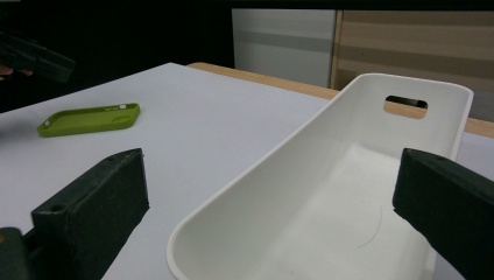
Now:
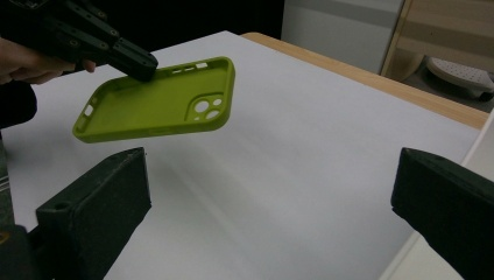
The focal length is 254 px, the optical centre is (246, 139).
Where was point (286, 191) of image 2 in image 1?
[209, 178]
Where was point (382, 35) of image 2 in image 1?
[324, 59]
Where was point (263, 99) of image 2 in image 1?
[198, 111]
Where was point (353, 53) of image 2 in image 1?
[302, 77]
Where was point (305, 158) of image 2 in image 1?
[230, 150]
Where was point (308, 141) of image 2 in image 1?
[234, 137]
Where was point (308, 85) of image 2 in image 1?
[240, 96]
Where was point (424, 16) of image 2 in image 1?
[354, 40]
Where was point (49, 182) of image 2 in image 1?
out of view
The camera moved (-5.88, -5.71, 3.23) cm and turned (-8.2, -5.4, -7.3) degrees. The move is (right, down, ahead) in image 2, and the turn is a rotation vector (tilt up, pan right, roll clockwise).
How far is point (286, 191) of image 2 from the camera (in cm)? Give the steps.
In image 1: (209, 178)
Lens distortion: small
Without the rotation = (209, 178) rotated by (8.2, 5.4, 7.3) degrees = (231, 138)
Shift in x = 231 - 286 = -55 px
Pixels from centre = 231 - 246 = -15 px
Depth = (focal length * move right - pixels from centre * move ahead) / shift = (254 * (-5.88) - (-15) * 3.23) / (-55) = (-1493.52 - (-48.45)) / (-55) = -1445.07 / (-55) = 26.3 cm
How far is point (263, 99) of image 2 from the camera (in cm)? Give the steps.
In image 1: (198, 111)
Lens distortion: small
Without the rotation = (198, 111) rotated by (8.2, 5.4, 7.3) degrees = (228, 70)
Shift in x = 228 - 263 = -35 px
Pixels from centre = 228 - 246 = -18 px
Depth = (focal length * move right - pixels from centre * move ahead) / shift = (254 * (-5.88) - (-18) * 3.23) / (-35) = (-1493.52 - (-58.14)) / (-35) = -1435.38 / (-35) = 41.0 cm
